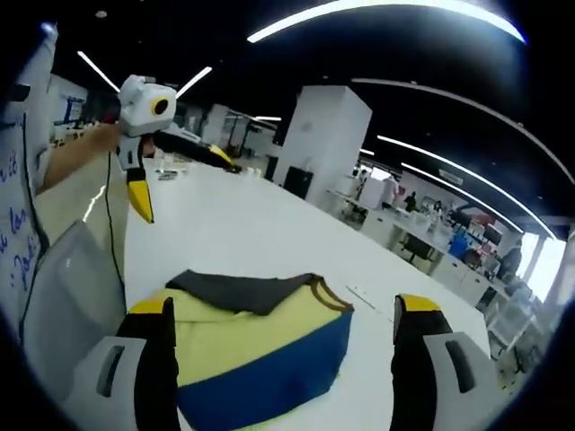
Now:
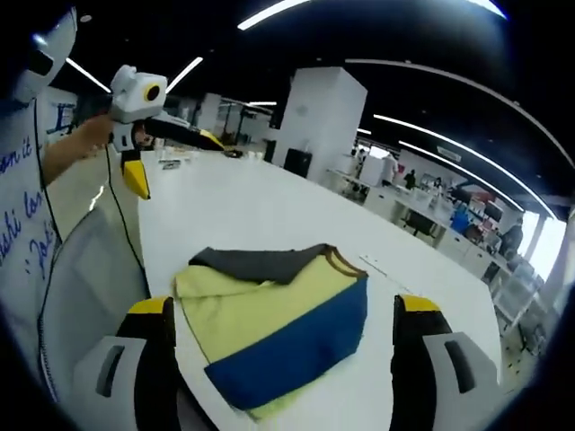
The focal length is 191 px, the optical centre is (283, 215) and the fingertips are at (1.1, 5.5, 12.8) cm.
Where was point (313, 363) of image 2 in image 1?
[283, 398]
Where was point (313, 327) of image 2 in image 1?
[288, 361]
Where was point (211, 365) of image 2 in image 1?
[179, 388]
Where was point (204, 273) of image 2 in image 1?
[180, 297]
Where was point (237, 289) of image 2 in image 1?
[212, 317]
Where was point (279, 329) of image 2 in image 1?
[252, 361]
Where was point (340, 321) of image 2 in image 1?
[317, 356]
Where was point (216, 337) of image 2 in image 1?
[186, 362]
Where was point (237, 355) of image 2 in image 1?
[206, 382]
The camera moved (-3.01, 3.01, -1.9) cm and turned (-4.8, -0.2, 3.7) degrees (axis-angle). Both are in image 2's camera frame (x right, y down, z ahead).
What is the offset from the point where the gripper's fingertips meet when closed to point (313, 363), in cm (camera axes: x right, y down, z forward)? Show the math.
Match in image 1: (283, 398)
Lens distortion: too large to triangulate
Estimated depth ≈ 22.5 cm
Right of the camera ≈ 4.5 cm
Down from the camera ≈ 22.6 cm
Offset = (right, down, depth) - fingertips = (4.5, 22.6, 22.5) - (1.1, 5.5, 12.8) = (3.4, 17.1, 9.7) cm
Would the fingertips close on that exact spot? no
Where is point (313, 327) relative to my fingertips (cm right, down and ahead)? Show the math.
Match in image 1: (288, 361)
Lens distortion: too large to triangulate
Estimated depth ≈ 29.4 cm
Right of the camera ≈ 5.2 cm
Down from the camera ≈ 19.8 cm
Offset = (right, down, depth) - fingertips = (5.2, 19.8, 29.4) - (1.1, 5.5, 12.8) = (4.1, 14.3, 16.6) cm
Would the fingertips close on that exact spot? no
